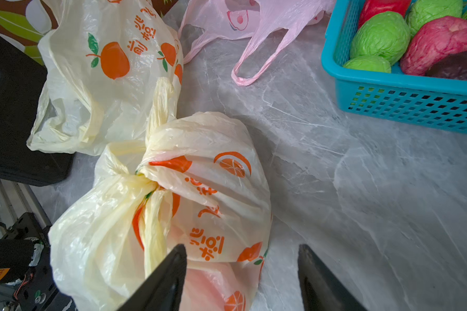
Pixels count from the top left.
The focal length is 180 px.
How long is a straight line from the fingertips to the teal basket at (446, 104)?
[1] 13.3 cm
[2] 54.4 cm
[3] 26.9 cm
[3]

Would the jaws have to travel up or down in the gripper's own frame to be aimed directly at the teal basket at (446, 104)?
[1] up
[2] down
[1]

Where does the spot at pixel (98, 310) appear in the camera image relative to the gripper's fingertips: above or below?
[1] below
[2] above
[1]

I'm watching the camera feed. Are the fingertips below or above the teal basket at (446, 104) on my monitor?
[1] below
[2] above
[1]

